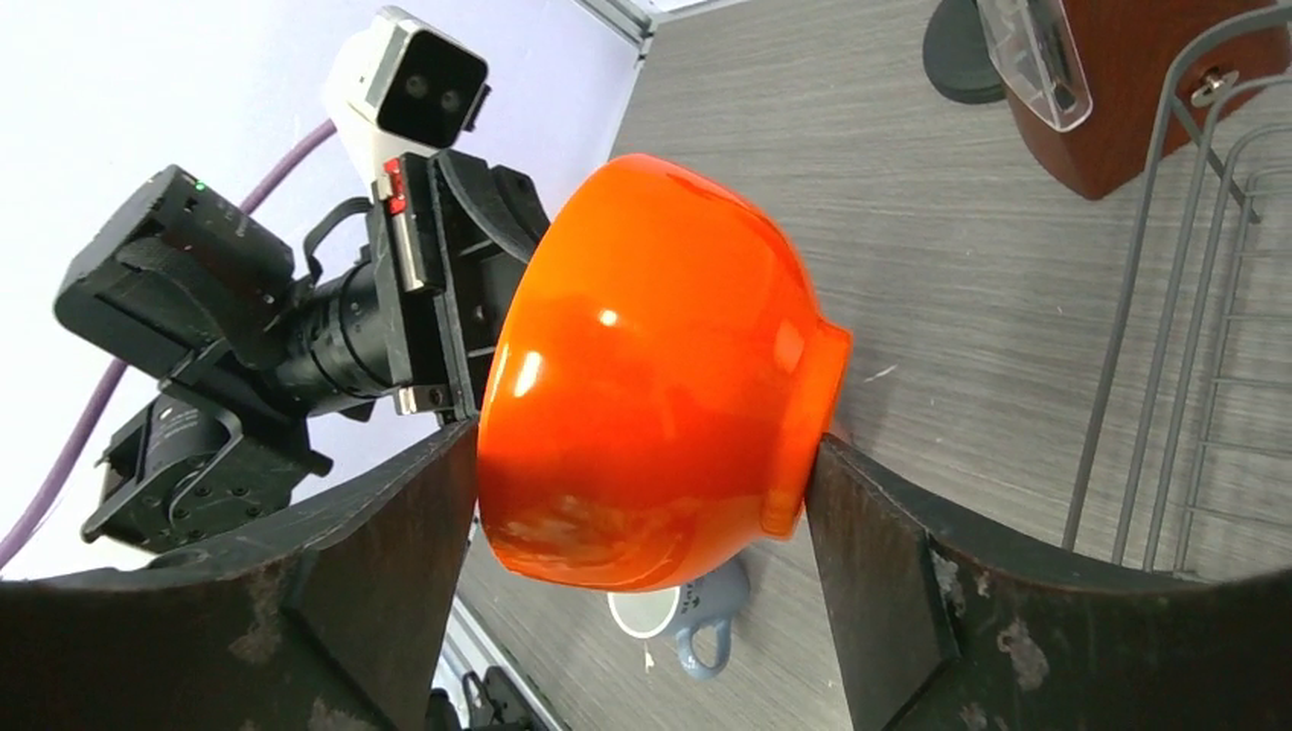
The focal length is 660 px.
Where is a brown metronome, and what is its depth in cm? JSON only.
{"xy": [1084, 52], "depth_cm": 29.9}
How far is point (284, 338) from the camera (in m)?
0.28
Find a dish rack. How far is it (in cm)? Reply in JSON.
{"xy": [1208, 465], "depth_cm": 31.0}
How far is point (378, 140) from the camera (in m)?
0.25
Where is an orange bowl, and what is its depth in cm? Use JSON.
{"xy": [671, 358], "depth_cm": 12.3}
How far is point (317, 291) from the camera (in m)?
0.28
